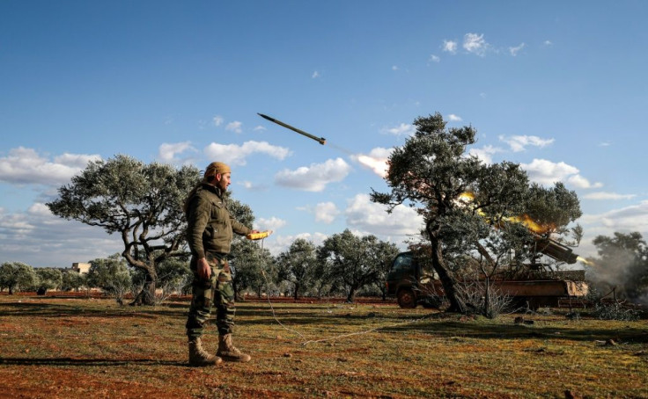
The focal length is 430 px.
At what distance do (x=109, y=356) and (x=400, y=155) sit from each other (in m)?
13.5

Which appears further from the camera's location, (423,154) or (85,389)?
(423,154)

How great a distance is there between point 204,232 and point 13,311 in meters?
17.6

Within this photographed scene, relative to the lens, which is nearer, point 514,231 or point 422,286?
point 514,231

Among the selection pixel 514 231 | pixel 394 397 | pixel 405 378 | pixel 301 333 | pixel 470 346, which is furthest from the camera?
pixel 514 231

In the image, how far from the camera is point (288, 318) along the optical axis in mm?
15812

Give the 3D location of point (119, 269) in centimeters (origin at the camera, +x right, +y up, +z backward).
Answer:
(-3146, -1076, -6538)

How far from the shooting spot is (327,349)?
24.9 ft

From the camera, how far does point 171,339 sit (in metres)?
8.82

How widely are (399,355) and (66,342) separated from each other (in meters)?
6.34

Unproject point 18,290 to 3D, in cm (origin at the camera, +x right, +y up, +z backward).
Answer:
(-5025, -1501, -7006)

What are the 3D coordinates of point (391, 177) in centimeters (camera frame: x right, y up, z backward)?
(289, 92, -1823)

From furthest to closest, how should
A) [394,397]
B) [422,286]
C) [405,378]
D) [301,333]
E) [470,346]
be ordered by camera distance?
[422,286] > [301,333] > [470,346] > [405,378] > [394,397]

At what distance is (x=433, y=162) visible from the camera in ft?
56.6

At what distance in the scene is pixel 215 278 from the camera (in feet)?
20.1

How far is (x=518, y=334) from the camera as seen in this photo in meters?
10.1

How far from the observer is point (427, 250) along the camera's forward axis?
23.6 metres

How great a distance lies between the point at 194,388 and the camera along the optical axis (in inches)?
177

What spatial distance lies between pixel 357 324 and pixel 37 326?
9.05m

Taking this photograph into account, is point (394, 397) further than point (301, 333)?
No

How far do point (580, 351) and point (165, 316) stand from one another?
44.6 ft

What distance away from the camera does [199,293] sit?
5.92 metres

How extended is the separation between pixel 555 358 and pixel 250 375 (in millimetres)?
4799
